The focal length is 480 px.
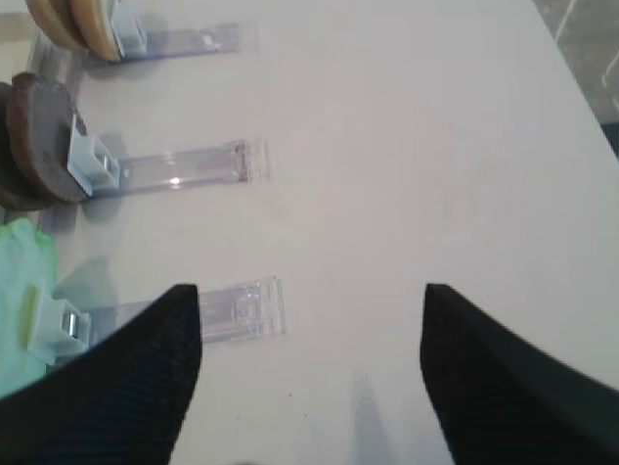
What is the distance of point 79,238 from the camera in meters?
0.36

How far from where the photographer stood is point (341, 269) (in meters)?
0.34

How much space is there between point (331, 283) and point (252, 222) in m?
0.08

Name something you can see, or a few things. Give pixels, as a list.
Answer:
- clear dividers [181,167]

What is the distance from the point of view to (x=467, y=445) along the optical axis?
94mm

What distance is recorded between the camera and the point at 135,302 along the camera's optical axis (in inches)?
13.25

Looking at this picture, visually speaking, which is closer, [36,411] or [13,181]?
[36,411]

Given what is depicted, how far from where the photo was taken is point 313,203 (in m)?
0.37

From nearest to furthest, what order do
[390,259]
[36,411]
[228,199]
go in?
[36,411]
[390,259]
[228,199]

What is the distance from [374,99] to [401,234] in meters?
0.13

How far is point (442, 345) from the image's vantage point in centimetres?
10.6

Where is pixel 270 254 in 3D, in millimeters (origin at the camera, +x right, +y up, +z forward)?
(-29, -16, 350)

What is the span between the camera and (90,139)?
13.75 inches

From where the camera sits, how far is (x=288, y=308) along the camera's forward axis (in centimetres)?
33.0

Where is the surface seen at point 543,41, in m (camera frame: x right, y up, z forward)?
(0.215, 0.175, 0.436)

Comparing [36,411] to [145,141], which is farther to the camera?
[145,141]

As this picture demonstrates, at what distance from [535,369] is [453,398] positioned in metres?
0.03

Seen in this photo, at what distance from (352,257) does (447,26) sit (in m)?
0.26
